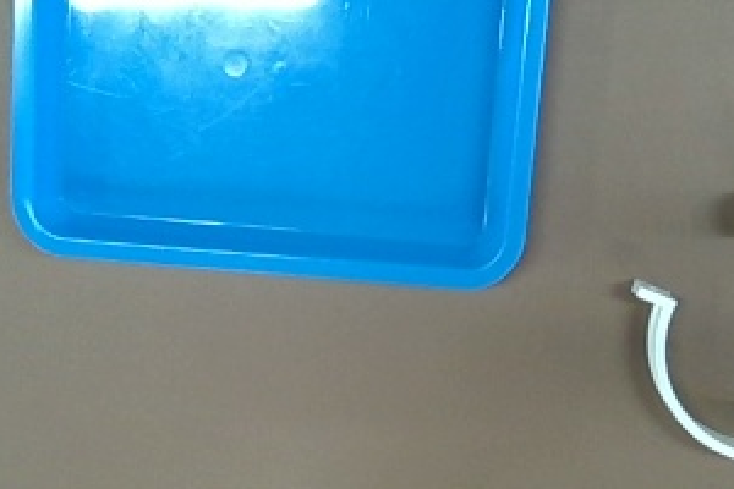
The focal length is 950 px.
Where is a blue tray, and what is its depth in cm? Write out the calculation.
Location: (280, 45)
Opposite edges: (16, 39), (538, 79)
Size in pixels = √((538 − 16)² + (79 − 39)²) = 524 px
Real size ≈ 33.0 cm
Depth = focal length × real size / size in pixels = 950 × 33.0 / 524 = 59.8 cm
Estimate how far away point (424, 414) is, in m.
0.654
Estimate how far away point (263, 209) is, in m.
0.635
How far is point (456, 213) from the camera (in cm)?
63.1
